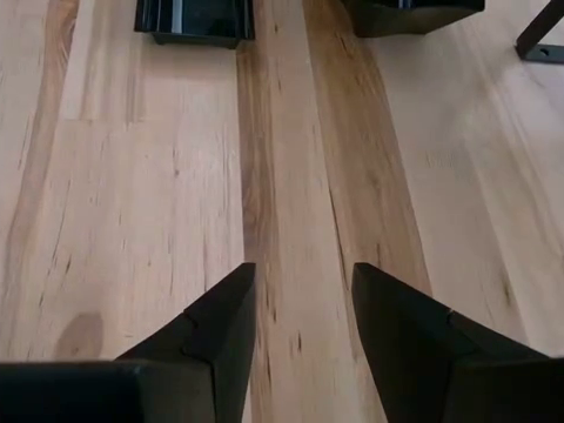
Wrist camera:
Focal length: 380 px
For pixel column 6, row 235 versus pixel column 482, row 299, the deeper object is pixel column 482, row 299.
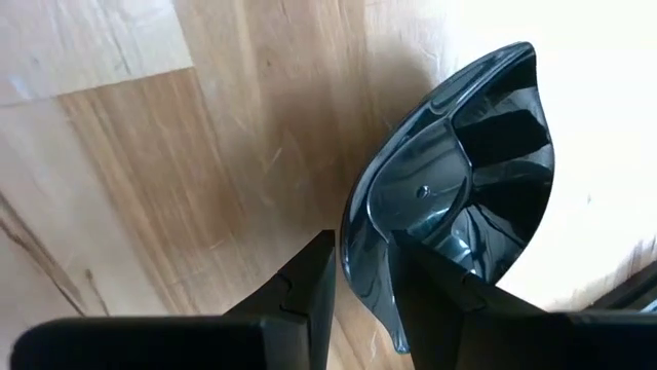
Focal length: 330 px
For pixel column 575, row 196 versus pixel column 265, row 194, the deeper object is pixel column 575, row 196.
